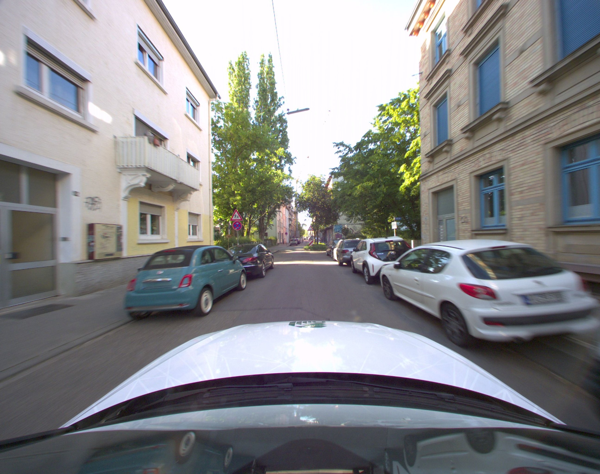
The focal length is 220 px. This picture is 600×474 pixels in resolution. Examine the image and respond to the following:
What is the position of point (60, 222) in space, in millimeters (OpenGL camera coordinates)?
(-6548, 334, -6018)

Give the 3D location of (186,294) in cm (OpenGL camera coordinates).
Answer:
(-228, -113, -437)

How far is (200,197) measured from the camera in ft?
43.9

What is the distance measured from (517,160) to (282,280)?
7.74 metres

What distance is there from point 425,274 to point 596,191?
4.19 meters

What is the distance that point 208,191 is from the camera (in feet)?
47.9

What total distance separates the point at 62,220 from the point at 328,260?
1232cm

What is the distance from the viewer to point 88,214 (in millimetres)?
6447

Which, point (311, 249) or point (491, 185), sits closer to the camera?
point (491, 185)

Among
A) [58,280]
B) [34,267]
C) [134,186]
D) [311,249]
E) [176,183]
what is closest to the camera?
[34,267]

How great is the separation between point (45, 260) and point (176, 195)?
539 centimetres

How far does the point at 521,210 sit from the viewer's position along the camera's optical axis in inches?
233

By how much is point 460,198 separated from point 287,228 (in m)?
67.8

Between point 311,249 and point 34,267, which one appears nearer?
point 34,267

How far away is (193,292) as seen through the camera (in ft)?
14.7

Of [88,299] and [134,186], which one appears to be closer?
[88,299]

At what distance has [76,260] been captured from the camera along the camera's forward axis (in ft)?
20.0

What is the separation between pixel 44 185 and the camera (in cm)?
596

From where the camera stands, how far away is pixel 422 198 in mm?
10919

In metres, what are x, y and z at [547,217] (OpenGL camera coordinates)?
(5.71, 0.43, -5.27)

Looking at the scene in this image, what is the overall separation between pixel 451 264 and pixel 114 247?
8861 millimetres

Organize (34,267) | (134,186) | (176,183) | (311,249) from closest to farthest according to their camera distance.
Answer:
1. (34,267)
2. (134,186)
3. (176,183)
4. (311,249)

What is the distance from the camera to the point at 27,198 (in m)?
5.30
